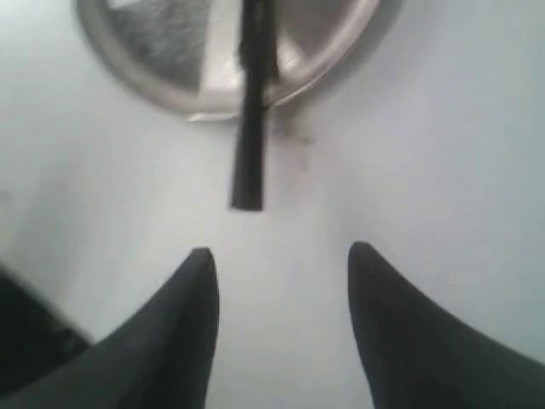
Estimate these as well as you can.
Operator: Estimate the distance from the camera to the knife at [251, 153].
[A] 269 mm
[B] 157 mm
Robot: A
Operator: What's the distance from my viewpoint to the spot at pixel [457, 83]?
[A] 409 mm
[B] 198 mm
[C] 284 mm
Robot: C
Operator: Between the spot at pixel [485, 24] and the spot at pixel [165, 146], which is at greater depth?
[A] the spot at pixel [165, 146]
[B] the spot at pixel [485, 24]
Robot: A
Operator: Does the spot at pixel [543, 256] sit beyond the 100 mm mark from the camera?
[A] Yes
[B] No
Robot: A
Operator: From the camera, how far is the spot at pixel [258, 161]?
[A] 162 mm
[B] 270 mm
[C] 758 mm
[D] 453 mm
Robot: B
Operator: Say the depth of the spot at pixel [443, 84].
[A] 975 mm
[B] 1798 mm
[C] 529 mm
[D] 287 mm
Robot: D
Operator: Along the viewing direction, how far away is the spot at pixel [521, 351]?
[A] 424 mm
[B] 252 mm
Robot: B
